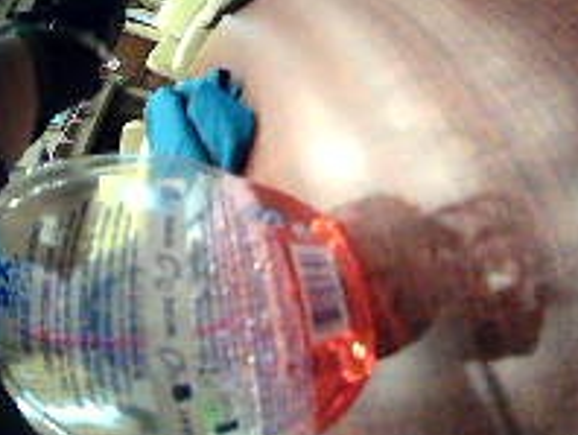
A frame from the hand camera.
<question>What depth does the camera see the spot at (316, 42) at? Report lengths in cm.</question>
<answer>12.5 cm.</answer>
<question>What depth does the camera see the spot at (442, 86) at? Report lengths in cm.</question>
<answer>7.0 cm.</answer>
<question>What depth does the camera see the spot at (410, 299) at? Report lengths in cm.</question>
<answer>7.5 cm.</answer>
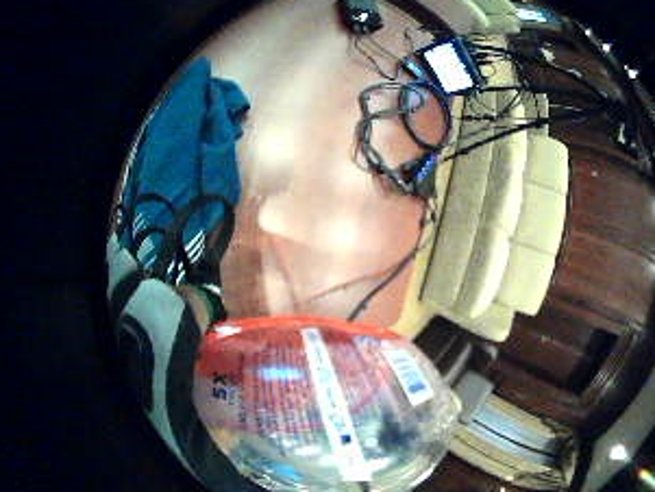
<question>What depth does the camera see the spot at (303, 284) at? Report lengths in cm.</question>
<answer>24.8 cm.</answer>
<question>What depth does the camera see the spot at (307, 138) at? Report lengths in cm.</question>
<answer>18.9 cm.</answer>
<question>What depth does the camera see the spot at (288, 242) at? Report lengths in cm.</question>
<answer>22.4 cm.</answer>
